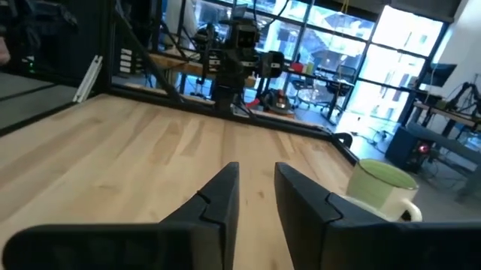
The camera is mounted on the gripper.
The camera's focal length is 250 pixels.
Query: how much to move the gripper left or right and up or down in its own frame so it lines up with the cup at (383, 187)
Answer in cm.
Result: Right 19.1 cm, down 13.5 cm.
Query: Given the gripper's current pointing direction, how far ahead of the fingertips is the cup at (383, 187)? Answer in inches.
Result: 7.7 in.
